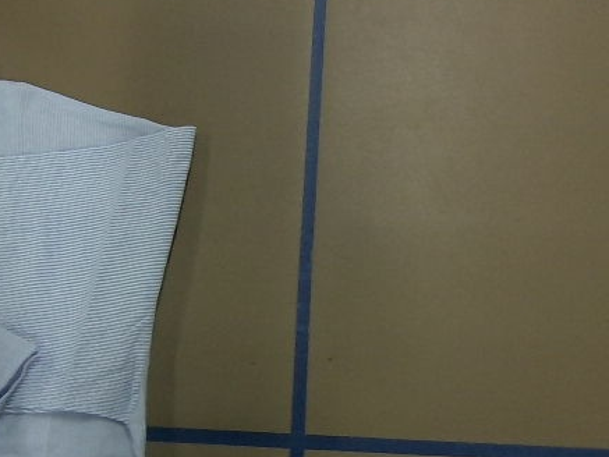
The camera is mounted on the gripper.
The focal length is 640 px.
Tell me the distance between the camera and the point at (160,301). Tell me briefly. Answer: Depth: 0.470 m.
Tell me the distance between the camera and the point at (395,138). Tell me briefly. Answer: Depth: 0.499 m.
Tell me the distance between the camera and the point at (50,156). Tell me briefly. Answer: Depth: 0.502 m.
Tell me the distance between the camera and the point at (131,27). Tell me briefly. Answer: Depth: 0.533 m.
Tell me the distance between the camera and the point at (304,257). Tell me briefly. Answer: Depth: 0.476 m.
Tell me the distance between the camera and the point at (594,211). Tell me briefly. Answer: Depth: 0.478 m.
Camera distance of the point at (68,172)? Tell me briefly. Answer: 0.498 m or so.
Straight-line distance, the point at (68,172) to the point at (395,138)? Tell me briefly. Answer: Straight line: 0.253 m.
